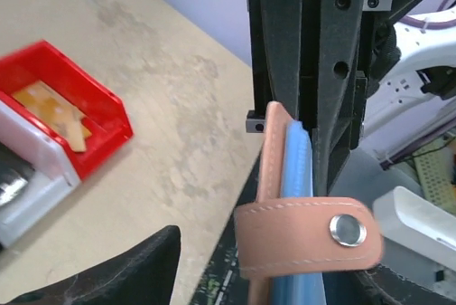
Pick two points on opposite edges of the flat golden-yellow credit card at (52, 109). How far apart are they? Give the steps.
Physical span ≈ 11.8 cm
Opposite edges: (28, 87), (85, 138)
Span in pixels = √((85 − 28)² + (138 − 87)²) = 76 px
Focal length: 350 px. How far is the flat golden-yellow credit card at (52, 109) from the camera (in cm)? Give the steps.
Depth = focal length × physical span ÷ span in pixels = 350 × 11.8 ÷ 76 = 54.3 cm
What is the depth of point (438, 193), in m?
0.997
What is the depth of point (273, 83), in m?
0.182
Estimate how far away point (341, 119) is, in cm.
21.0
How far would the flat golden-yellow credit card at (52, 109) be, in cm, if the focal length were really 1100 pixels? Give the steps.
Depth = focal length × physical span ÷ span in pixels = 1100 × 11.8 ÷ 76 = 170.8 cm
